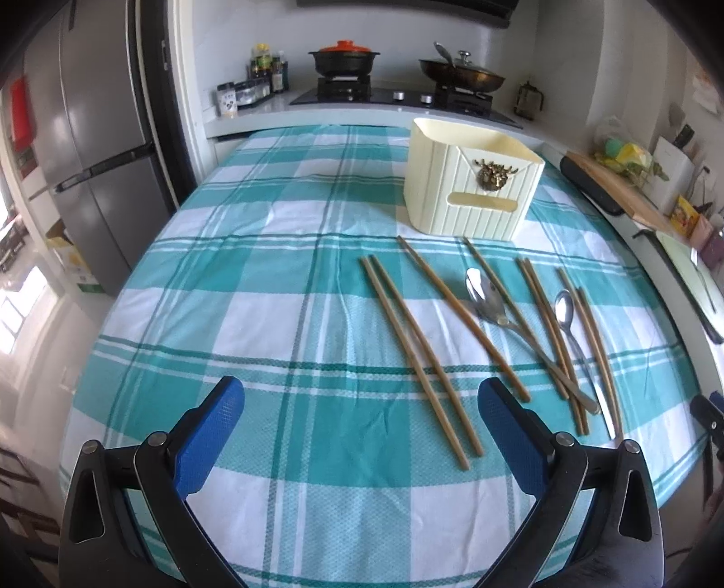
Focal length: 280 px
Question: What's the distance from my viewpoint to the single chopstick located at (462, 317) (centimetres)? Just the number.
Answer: 26.0

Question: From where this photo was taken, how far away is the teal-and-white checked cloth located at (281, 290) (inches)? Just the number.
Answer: 10.9

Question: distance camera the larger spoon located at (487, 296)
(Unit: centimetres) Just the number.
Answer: 25.8

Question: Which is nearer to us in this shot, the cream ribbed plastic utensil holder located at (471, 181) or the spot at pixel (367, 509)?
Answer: spot at pixel (367, 509)

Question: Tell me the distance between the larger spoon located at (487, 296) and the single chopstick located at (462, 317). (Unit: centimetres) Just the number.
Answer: 3.3

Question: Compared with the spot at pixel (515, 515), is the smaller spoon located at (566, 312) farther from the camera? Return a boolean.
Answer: true

